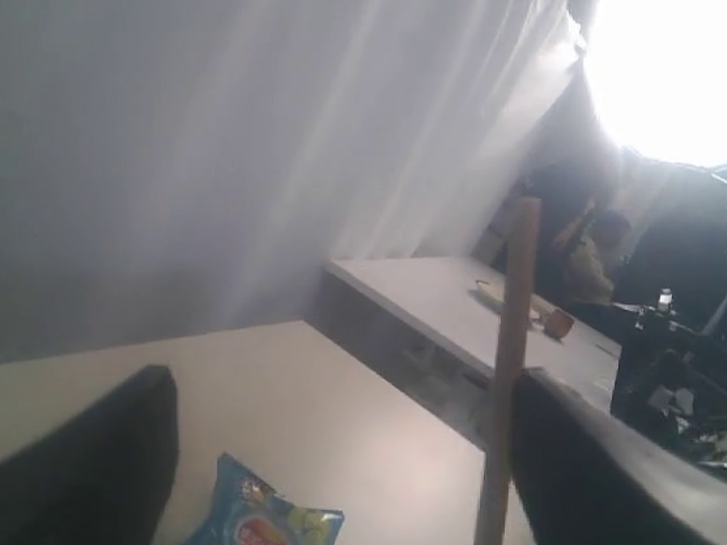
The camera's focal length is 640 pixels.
What is the true 3D distance from the point at (560, 319) to the point at (288, 234)? A rough figure will do. 4 ft.
From the camera's point of view, is the point at (143, 539) or the point at (288, 234) farther away? The point at (288, 234).
So how far away from us is the point at (723, 127) in this picture? A rough figure will do. 7 ft.
